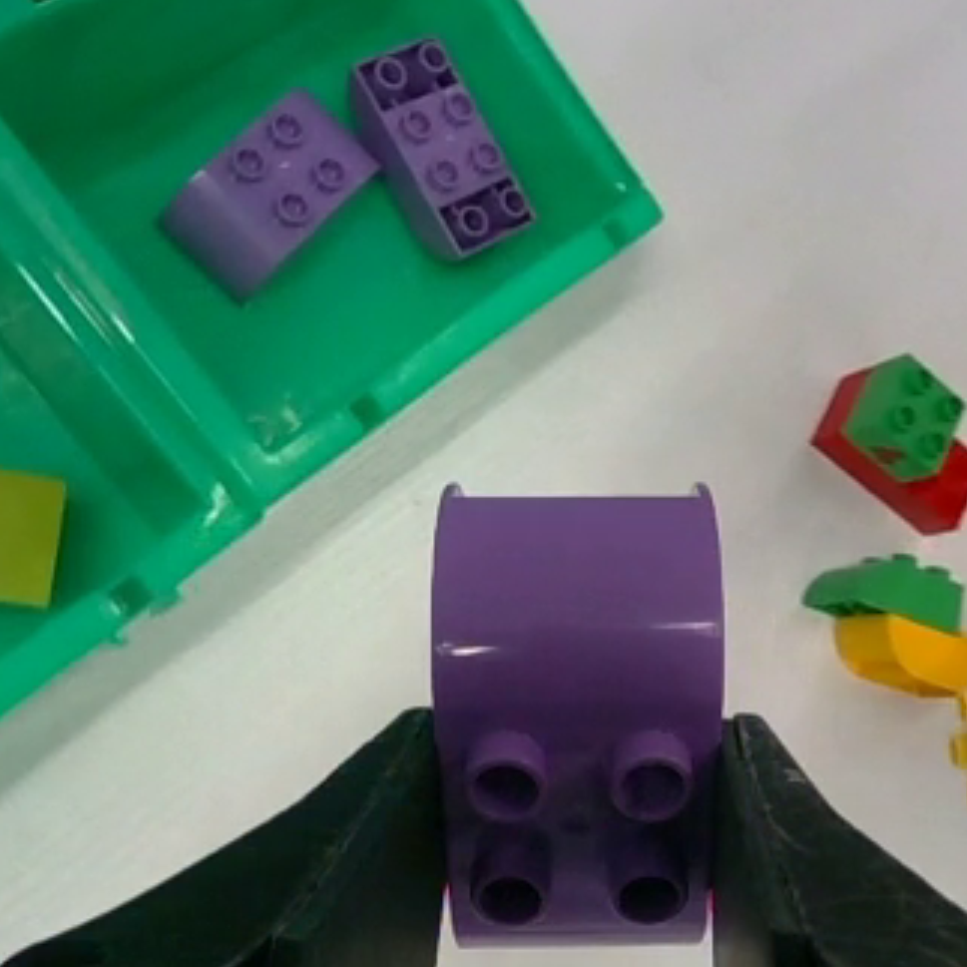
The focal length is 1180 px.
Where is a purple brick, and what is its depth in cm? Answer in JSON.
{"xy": [417, 112], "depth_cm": 34.3}
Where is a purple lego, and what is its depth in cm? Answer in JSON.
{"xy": [576, 606], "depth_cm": 12.4}
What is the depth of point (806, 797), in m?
0.11
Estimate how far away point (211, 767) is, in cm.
33.1
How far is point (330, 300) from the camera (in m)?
0.35
